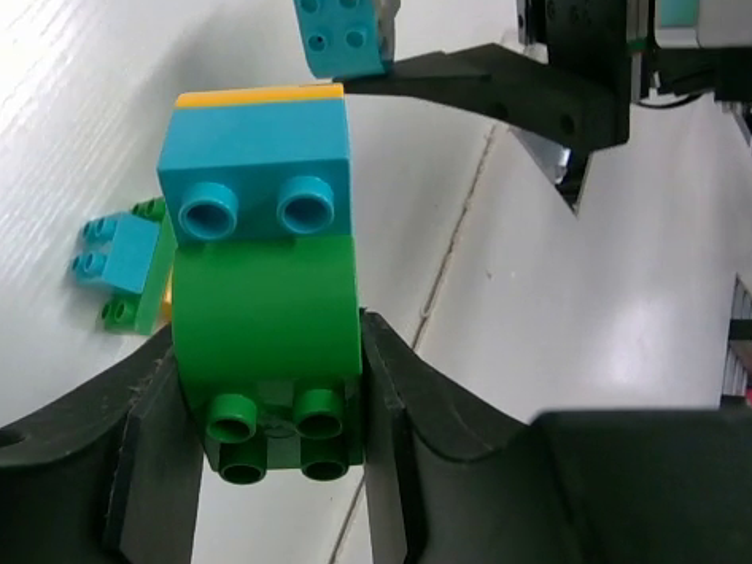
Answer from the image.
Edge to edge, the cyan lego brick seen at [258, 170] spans 3.1 cm.
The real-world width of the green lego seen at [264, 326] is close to 3.2 cm.
